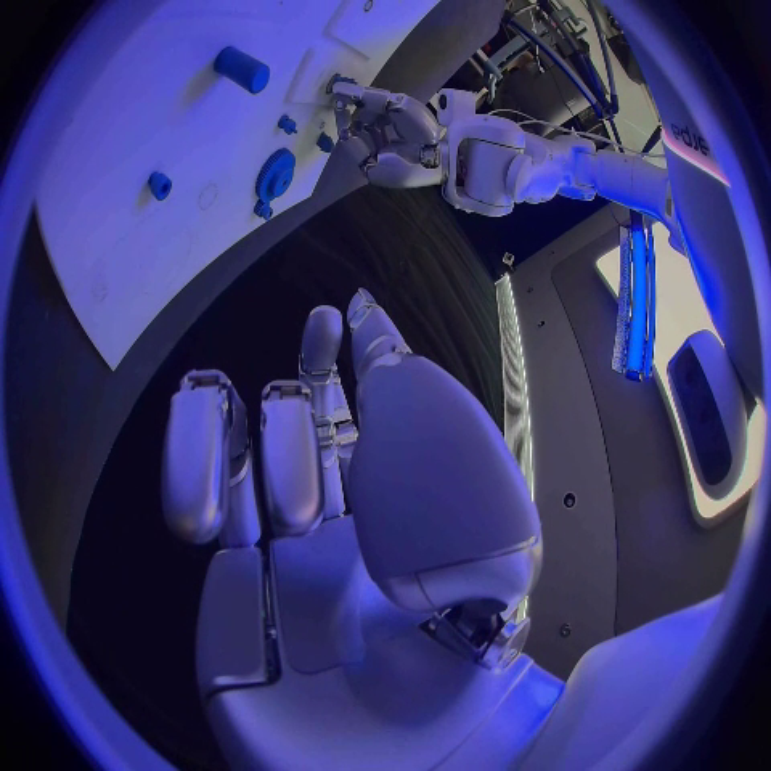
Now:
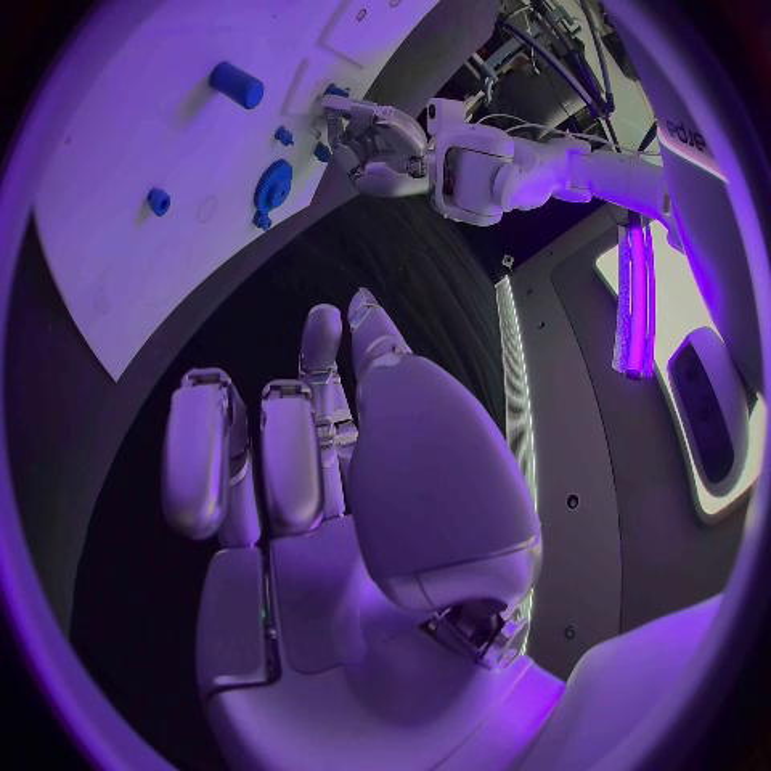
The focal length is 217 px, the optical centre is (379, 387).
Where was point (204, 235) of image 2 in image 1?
[205, 223]
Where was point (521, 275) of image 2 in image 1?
[521, 273]
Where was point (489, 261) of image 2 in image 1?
[489, 258]
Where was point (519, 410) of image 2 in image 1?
[518, 410]
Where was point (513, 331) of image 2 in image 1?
[512, 331]
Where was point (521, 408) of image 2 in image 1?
[519, 408]
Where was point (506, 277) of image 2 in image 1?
[507, 274]
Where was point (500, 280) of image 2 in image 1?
[500, 277]
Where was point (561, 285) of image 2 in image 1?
[562, 285]
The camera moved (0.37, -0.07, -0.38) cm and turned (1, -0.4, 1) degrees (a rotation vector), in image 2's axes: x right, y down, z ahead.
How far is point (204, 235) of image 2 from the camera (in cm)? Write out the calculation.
Match in image 1: (205, 223)
Lens distortion: too large to triangulate
Depth ≈ 15.9 cm
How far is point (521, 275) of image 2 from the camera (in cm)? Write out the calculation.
Match in image 1: (521, 273)
Lens distortion: too large to triangulate
Depth ≈ 250.2 cm
